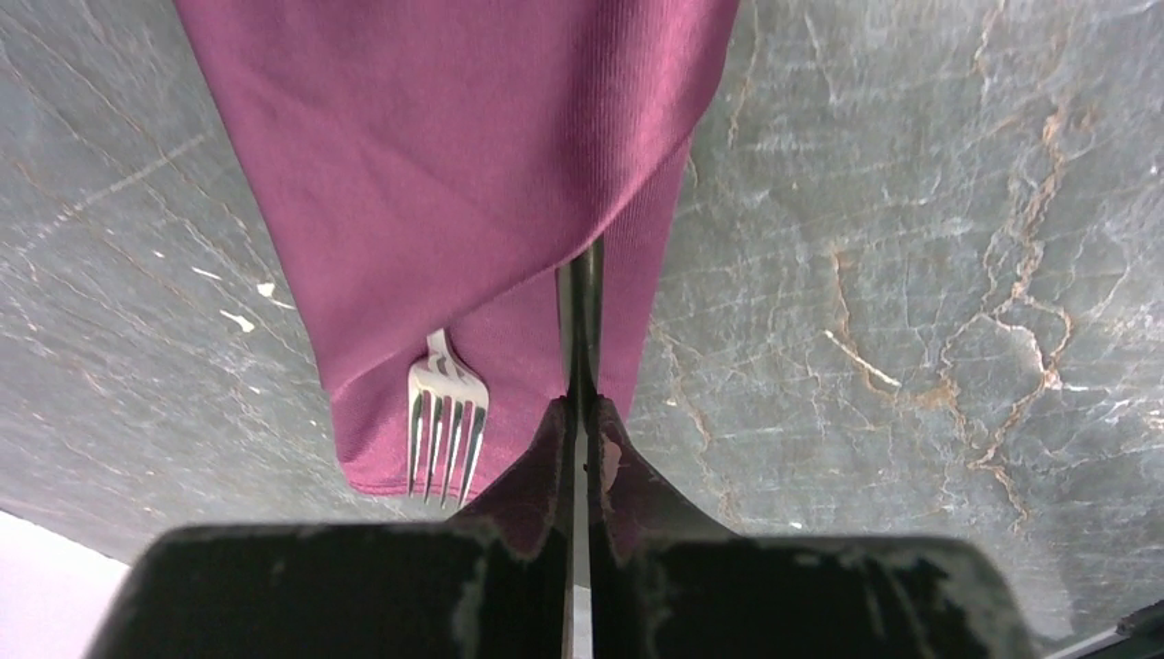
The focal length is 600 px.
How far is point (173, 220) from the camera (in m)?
0.158
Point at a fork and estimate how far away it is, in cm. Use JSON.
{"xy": [442, 378], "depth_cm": 17.8}
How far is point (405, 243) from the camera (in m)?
0.133
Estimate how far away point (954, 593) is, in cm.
3.1
